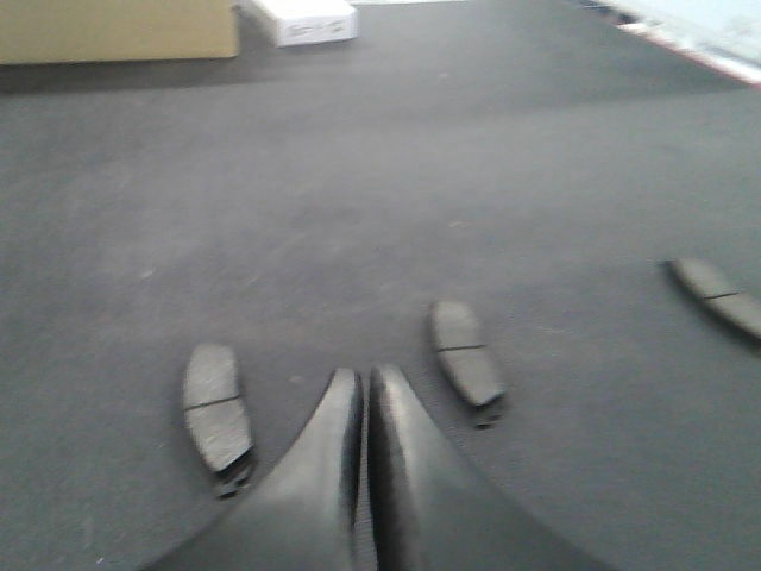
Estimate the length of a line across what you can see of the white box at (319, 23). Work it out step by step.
Physical span ≈ 17.6 cm
Endpoints: (259, 23), (357, 23)
Span in the image = 357 − 259 = 98 px
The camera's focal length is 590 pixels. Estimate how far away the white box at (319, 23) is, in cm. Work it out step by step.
Distance from the camera = focal length × physical span / span in the image = 590 × 17.6 / 98 = 106.0 cm
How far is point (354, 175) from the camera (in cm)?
62.9
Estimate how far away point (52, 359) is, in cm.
40.1
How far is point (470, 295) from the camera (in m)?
0.472
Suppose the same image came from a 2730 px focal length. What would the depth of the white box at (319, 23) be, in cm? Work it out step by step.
Distance from the camera = focal length × physical span / span in the image = 2730 × 17.6 / 98 = 490.3 cm
